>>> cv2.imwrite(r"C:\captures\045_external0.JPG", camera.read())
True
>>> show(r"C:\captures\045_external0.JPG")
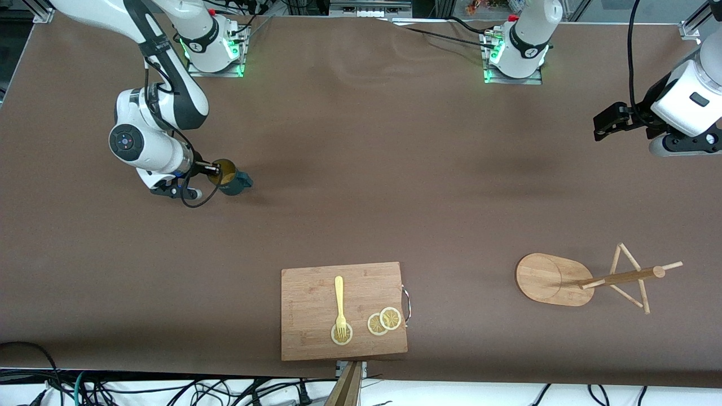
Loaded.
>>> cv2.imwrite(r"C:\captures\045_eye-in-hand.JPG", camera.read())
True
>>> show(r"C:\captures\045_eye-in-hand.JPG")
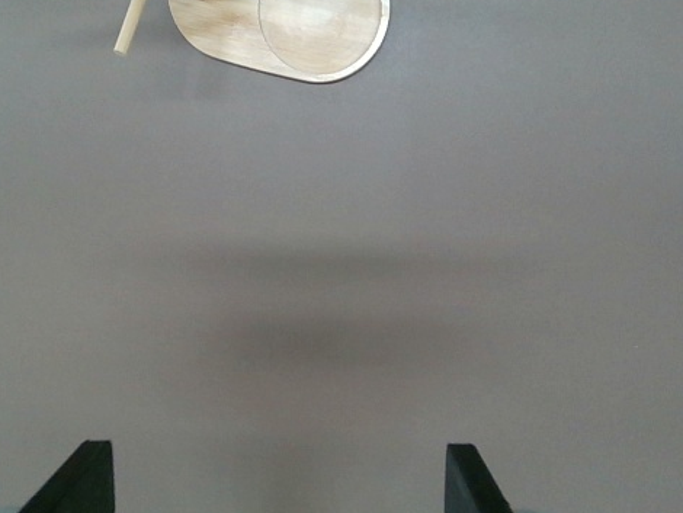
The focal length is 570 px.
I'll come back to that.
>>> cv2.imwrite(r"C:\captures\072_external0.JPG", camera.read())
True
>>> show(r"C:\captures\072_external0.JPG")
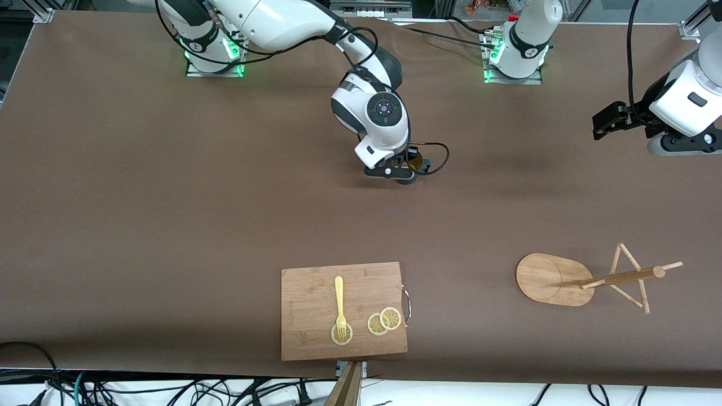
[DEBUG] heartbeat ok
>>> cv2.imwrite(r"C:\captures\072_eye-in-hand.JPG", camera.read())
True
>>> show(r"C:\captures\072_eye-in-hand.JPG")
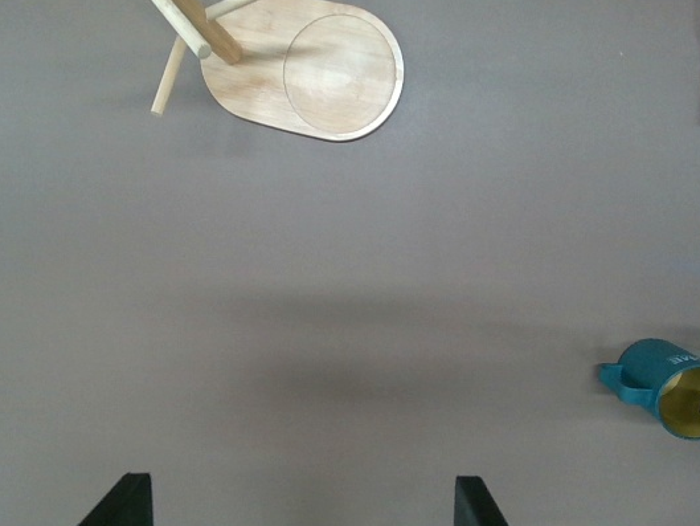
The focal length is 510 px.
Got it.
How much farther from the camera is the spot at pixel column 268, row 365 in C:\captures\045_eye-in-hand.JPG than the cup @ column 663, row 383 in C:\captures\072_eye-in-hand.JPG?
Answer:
13 centimetres
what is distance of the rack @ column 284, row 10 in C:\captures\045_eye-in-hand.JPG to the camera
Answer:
54 centimetres
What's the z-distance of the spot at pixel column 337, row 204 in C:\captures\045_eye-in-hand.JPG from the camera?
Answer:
59 centimetres
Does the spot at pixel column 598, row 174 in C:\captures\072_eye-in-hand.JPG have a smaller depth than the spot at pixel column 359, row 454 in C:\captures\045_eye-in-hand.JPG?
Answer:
Yes
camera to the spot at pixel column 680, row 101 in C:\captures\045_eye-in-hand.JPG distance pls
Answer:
55 centimetres
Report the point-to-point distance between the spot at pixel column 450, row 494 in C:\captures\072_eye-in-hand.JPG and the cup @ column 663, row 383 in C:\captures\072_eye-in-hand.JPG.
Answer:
28 centimetres
